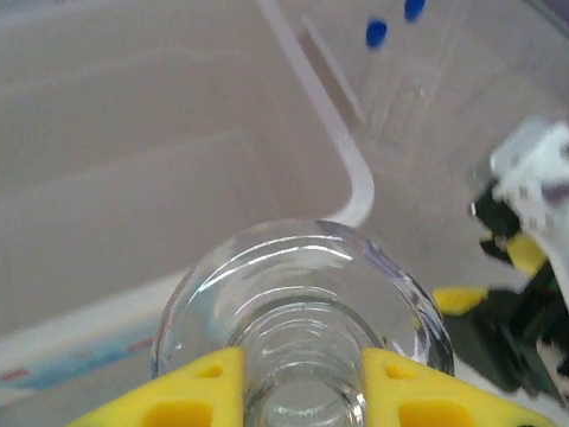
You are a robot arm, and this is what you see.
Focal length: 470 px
Of point (106, 128) and point (74, 12), the one sitting further away is point (106, 128).
Seen from the camera, point (0, 352) lies at a depth of 22.2 centimetres.
The distance between the lens and point (2, 182) is 42.8 centimetres.
The real-world distance between point (2, 182) and point (411, 141) is approximately 40.0 centimetres.
Measured from the camera, point (192, 312) is 11.9 centimetres away.
From the camera, point (411, 141) is more distant than point (266, 104) by 9.4 centimetres.
